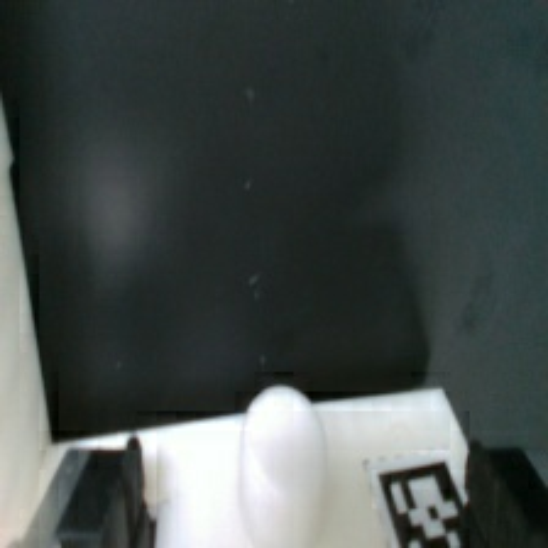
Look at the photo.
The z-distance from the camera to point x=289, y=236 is 10 centimetres.
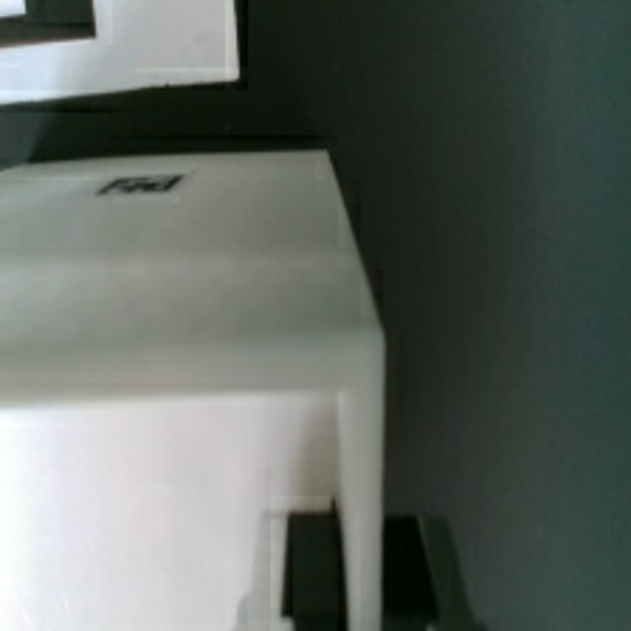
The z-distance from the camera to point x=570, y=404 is 20 centimetres.
